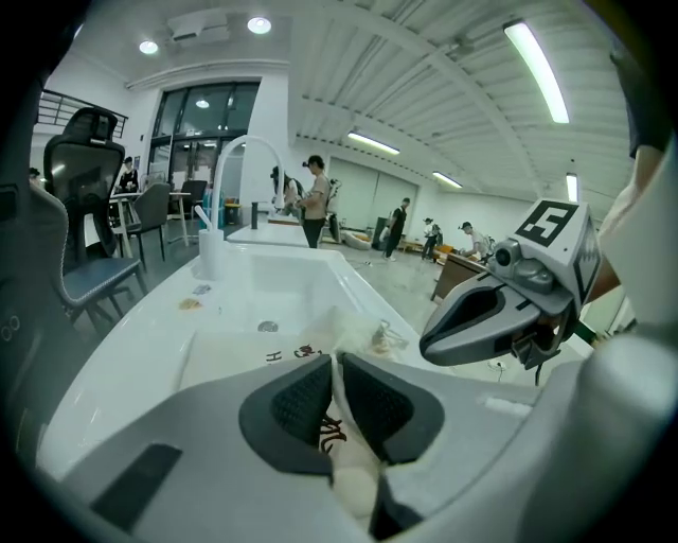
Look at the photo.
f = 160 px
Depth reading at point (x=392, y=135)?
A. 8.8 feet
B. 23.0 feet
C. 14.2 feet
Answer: A
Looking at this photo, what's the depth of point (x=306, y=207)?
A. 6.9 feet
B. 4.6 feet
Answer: A
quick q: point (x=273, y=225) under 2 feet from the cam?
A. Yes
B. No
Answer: B
